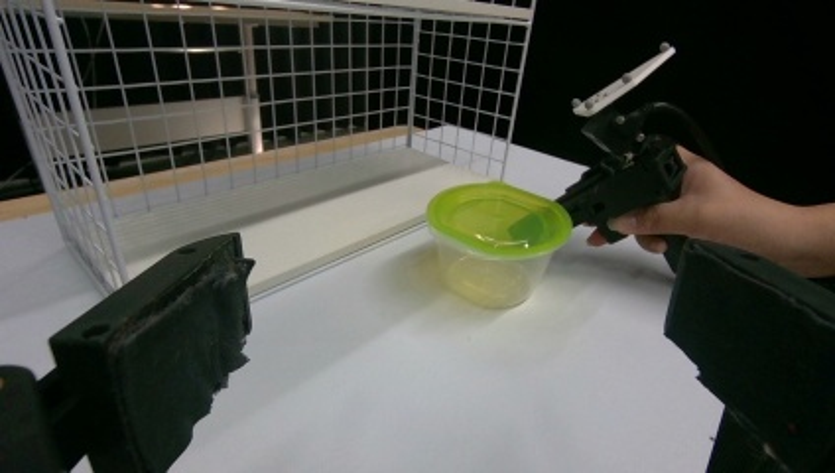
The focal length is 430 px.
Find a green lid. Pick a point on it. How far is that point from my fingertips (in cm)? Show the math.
Where the fingertips would meet: pixel (454, 265), depth ≈ 11.4 cm
Green lid: pixel (505, 221), depth ≈ 35.4 cm
Ahead = object depth − fingertip depth = 35.4 − 11.4 = 24.0 cm
Right of the fingertips ≈ 6.3 cm
Down from the fingertips ≈ -2.0 cm
Total distance = √(ahead² + right² + down²) = √(24.0² + 6.3² + (-2.0)²) = 24.9 cm
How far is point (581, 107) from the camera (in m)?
0.334
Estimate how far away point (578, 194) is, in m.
0.351
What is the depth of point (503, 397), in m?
0.248
